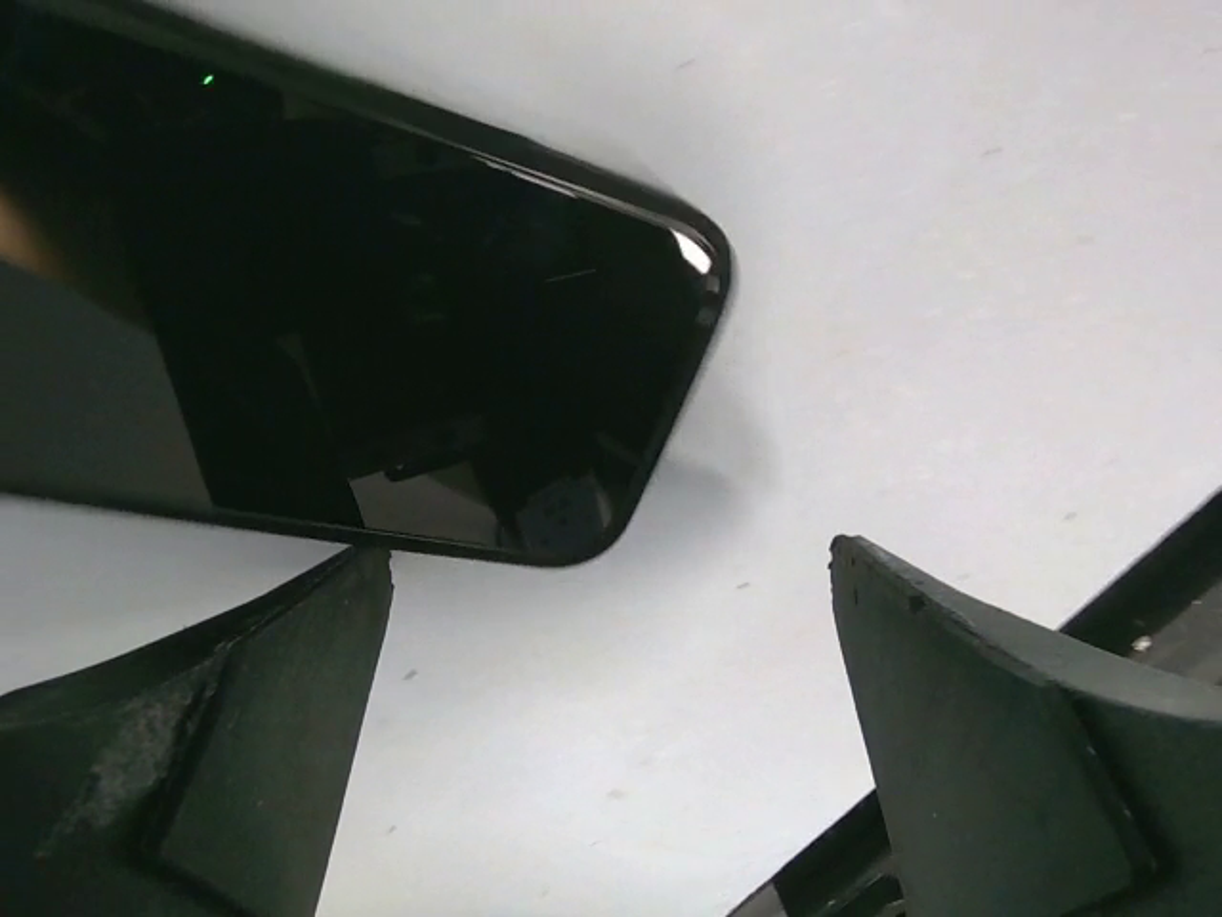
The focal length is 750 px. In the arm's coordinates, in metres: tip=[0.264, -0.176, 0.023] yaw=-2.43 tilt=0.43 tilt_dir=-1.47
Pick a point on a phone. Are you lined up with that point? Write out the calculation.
Phone: pixel (316, 304)
Going straight down, the gripper lands at: (596, 525)
Offset right in the image ≈ -0.045 m
Offset up in the image ≈ 0.053 m
Image right, in the arm's axes = (cos(yaw), sin(yaw)) = (cos(-2.43), sin(-2.43)) = (-0.757, -0.653)
Image up, in the arm's axes = (-sin(yaw), cos(yaw)) = (0.653, -0.757)
Move = offset right × image right + offset up × image up = -0.045 × (-0.757, -0.653) + 0.053 × (0.653, -0.757) = (0.069, -0.011) m
Target = tip + move = (0.264, -0.176) + (0.069, -0.011) = (0.333, -0.187) m
Distance to move = √(0.069² + (-0.011)²) = 0.070 m
Lined up (within 0.02 m)? 0.070 ≥ 0.02, so no
